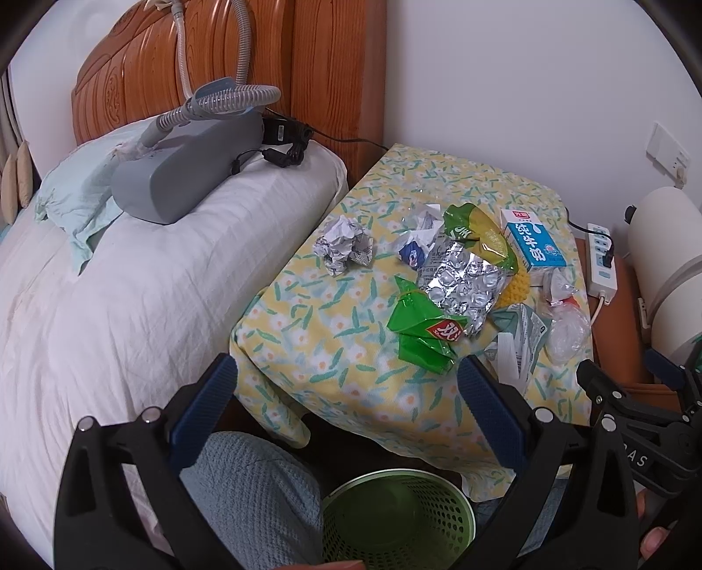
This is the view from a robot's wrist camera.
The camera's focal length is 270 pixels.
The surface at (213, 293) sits 0.252 m from the camera.
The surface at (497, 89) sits 0.370 m from the camera.
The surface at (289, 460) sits 0.272 m from the camera.
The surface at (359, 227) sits 0.287 m from the camera.
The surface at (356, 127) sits 0.409 m from the camera.
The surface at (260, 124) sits 0.393 m from the camera.
